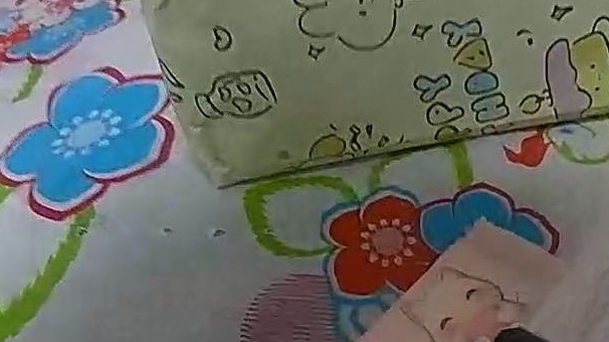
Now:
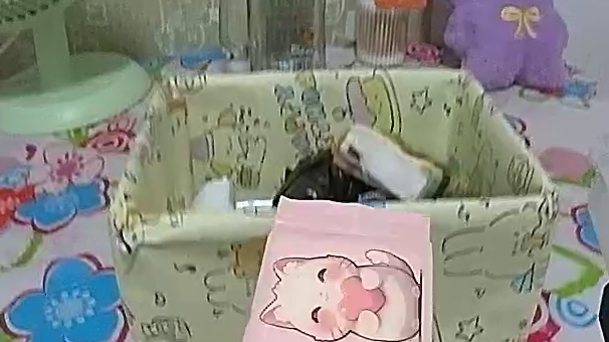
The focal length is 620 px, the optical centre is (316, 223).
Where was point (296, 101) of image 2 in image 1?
out of view
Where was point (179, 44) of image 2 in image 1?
out of view
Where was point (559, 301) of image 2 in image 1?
out of view
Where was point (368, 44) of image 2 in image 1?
out of view
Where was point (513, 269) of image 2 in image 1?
out of view
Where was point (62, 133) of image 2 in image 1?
out of view
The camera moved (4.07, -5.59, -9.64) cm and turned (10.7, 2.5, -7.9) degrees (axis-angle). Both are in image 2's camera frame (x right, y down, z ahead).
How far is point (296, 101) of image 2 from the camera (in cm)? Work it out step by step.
Same point in image 1: out of view, so can't triangulate
Estimated depth: about 37.6 cm
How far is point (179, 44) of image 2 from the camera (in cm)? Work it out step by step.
Same point in image 1: out of view, so can't triangulate
Estimated depth: about 69.7 cm
